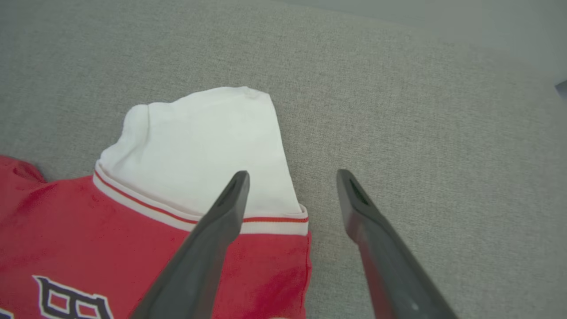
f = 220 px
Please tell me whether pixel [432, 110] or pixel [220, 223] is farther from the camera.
pixel [432, 110]
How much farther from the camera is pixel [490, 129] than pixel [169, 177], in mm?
45mm
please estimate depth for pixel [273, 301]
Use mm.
150mm
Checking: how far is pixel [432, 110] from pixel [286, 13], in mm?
184mm
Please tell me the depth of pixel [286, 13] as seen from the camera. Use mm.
239mm
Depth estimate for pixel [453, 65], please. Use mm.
228mm
